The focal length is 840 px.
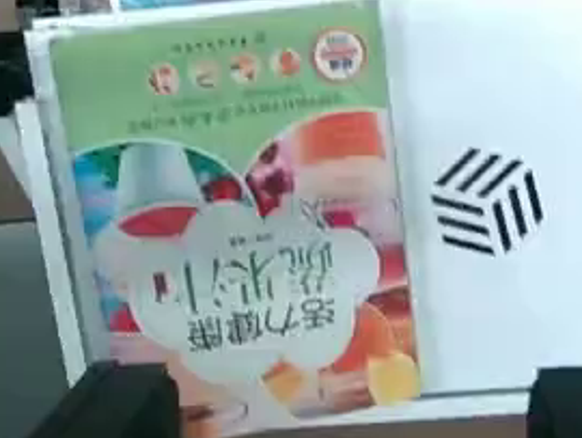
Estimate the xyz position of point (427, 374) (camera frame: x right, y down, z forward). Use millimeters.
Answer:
(85, 95, 521)

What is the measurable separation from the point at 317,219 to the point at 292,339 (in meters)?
0.077

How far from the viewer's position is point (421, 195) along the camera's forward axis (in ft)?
1.580

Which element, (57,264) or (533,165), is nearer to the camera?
(533,165)

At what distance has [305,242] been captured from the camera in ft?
1.602

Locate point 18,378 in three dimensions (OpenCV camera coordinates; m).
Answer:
(-0.204, 0.119, 0.685)

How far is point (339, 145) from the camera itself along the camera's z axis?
0.464 metres

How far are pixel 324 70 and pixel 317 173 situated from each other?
0.059m

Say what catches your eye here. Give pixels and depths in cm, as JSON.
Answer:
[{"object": "white tilted stand", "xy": [576, 199], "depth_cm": 46.7}, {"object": "book", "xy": [253, 221], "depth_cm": 48.9}]

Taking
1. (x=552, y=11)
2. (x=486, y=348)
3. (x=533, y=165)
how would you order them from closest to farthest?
(x=552, y=11), (x=533, y=165), (x=486, y=348)

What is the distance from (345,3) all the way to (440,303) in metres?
0.188

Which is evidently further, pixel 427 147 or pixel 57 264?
pixel 57 264

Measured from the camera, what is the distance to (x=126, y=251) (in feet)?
1.664

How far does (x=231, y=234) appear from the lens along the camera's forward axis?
493mm

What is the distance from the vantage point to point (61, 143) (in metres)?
0.494

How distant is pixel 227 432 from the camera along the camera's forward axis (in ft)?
1.741

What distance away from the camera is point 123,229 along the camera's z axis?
0.503 m

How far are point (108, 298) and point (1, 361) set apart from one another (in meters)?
0.206
